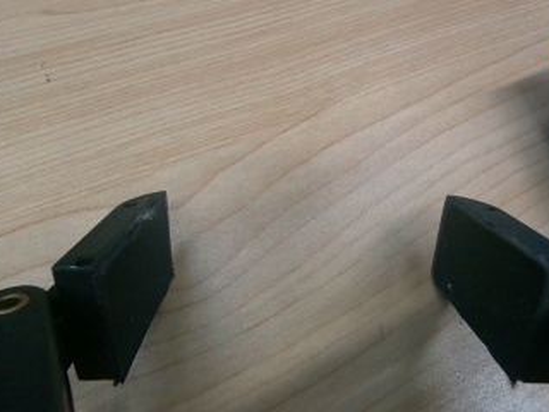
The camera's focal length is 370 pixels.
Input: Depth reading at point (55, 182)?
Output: 11.4 centimetres
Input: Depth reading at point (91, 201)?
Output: 11.1 centimetres
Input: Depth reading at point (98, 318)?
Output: 6.1 centimetres
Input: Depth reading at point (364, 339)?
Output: 9.4 centimetres
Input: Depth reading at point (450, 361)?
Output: 9.2 centimetres
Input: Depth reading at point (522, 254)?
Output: 6.5 centimetres
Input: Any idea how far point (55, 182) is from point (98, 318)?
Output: 7.1 centimetres
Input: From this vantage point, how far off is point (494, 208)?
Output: 8.0 centimetres
